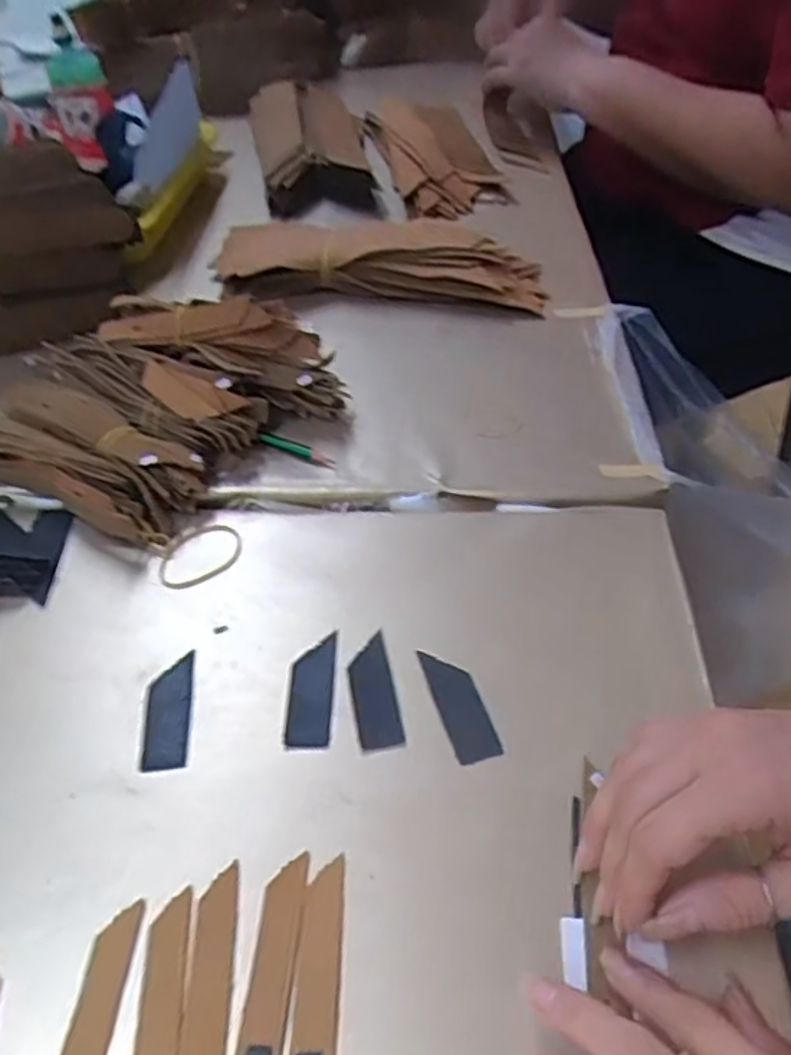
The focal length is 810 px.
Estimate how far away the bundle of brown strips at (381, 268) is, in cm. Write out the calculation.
Endpoints: (221, 249), (540, 274)
Real span ≈ 26.3 cm
Apparent span = √((540 − 221)² + (274 − 249)²) = 320 px
Depth = focal length × real span / apparent span = 810 × 26.3 / 320 = 66.6 cm
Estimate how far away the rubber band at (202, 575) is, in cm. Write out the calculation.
Endpoints: (158, 577), (241, 538)
Real span ≈ 5.4 cm
Apparent span = √((241 − 158)² + (577 − 538)²) = 92 px
Depth = focal length × real span / apparent span = 810 × 5.4 / 92 = 47.5 cm
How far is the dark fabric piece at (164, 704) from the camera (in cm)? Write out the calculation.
Endpoints: (188, 652), (177, 769)
Real span ≈ 5.9 cm
Apparent span = √((188 − 177)² + (769 − 652)²) = 118 px
Depth = focal length × real span / apparent span = 810 × 5.9 / 118 = 40.5 cm
